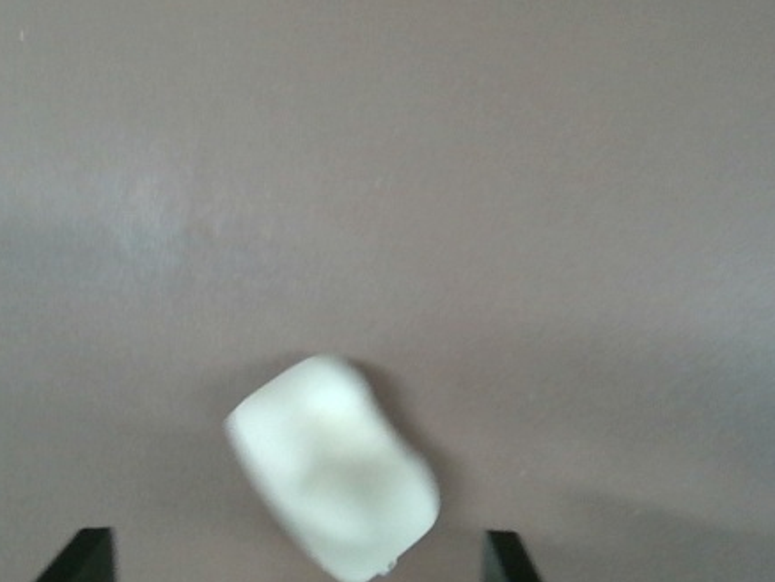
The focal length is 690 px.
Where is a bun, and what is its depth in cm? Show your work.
Pixel: (336, 469)
Opposite edges: (271, 381), (398, 556)
Apparent size = sqrt((398 - 271)^2 + (556 - 381)^2) = 216 px
True size: about 6.9 cm
Distance from the camera = focal length * true size / apparent size = 690 * 6.9 / 216 = 22.0 cm
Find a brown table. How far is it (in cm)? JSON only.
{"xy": [336, 96], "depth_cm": 22.2}
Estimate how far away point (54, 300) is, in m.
0.24
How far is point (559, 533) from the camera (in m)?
0.21
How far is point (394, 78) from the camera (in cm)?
21.9
